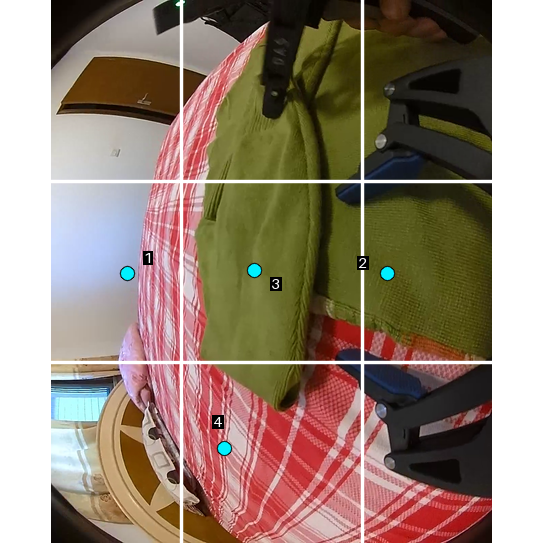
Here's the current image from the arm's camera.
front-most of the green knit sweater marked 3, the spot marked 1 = green knit sweater marked 3
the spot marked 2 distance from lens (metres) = 0.09
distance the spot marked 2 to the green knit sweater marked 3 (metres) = 0.09
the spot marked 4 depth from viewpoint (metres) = 0.24
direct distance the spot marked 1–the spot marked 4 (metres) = 2.16
